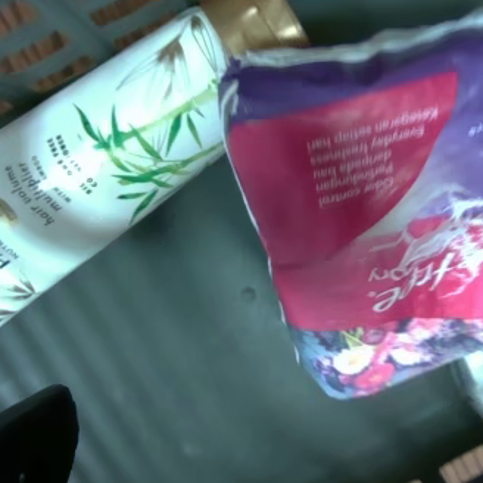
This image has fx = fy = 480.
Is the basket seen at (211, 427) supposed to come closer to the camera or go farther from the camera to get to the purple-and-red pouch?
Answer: Closer.
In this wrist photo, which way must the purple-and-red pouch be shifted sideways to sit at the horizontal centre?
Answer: Left.
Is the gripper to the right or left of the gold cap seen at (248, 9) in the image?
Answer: Right.
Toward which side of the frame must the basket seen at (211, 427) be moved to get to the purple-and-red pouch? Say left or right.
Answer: Right.
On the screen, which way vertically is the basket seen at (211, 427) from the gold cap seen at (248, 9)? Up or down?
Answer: Down.
